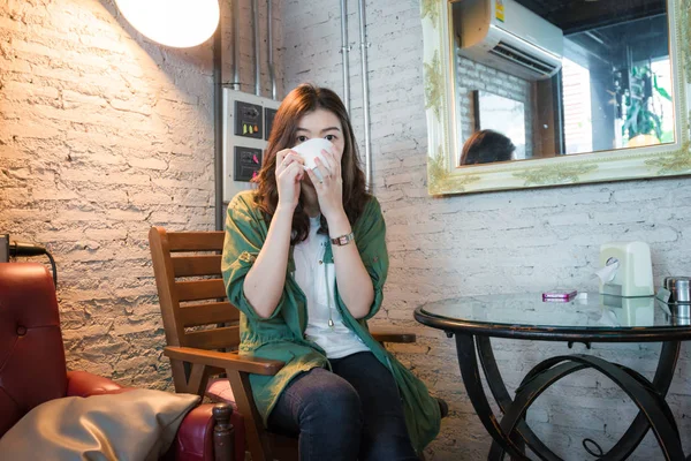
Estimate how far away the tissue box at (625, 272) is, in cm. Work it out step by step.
Edges: (597, 272), (652, 272)
Physical span ≈ 17.3 cm
Span in the image = 652 - 597 = 55 px
Focal length ≈ 600 px
Depth = focal length · physical span / span in the image = 600 · 17.3 / 55 = 188.7 cm
